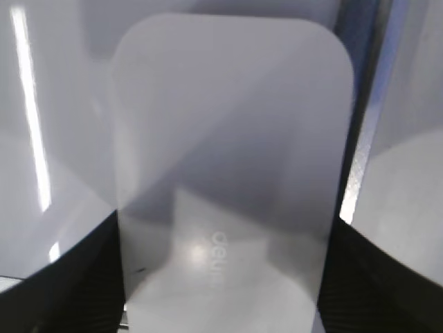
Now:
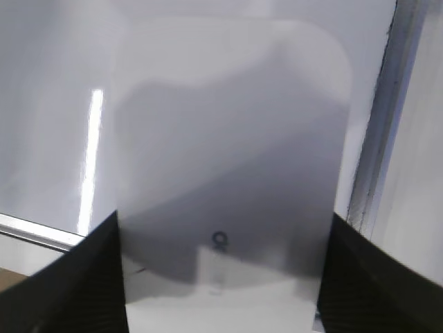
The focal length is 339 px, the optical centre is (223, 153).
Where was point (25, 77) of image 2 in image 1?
out of view
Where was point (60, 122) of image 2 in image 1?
out of view
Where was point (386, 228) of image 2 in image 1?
[382, 180]
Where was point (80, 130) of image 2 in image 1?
out of view
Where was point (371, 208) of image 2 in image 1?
[356, 150]
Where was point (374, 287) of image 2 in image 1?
on the gripper
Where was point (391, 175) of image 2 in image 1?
[394, 83]
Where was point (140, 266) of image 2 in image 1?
moved
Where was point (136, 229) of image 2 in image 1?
moved
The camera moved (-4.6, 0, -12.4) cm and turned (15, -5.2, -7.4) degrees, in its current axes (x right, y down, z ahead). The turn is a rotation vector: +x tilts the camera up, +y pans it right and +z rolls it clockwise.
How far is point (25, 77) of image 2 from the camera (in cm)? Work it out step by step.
In image 1: out of view, so can't triangulate
Estimated depth ≈ 30.3 cm
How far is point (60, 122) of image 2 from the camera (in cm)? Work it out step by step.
In image 1: out of view, so can't triangulate
Estimated depth ≈ 30.1 cm
